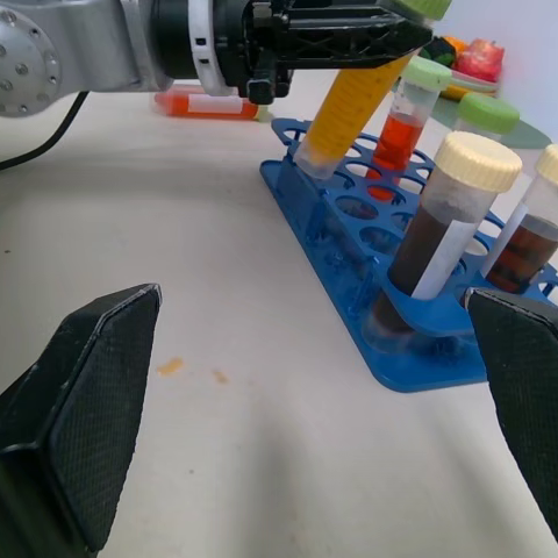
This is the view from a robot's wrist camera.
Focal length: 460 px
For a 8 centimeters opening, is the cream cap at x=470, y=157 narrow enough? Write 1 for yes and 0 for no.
1

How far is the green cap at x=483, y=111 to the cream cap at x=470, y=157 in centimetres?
9.4 centimeters.

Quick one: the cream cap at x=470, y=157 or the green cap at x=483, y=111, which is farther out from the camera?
The green cap.

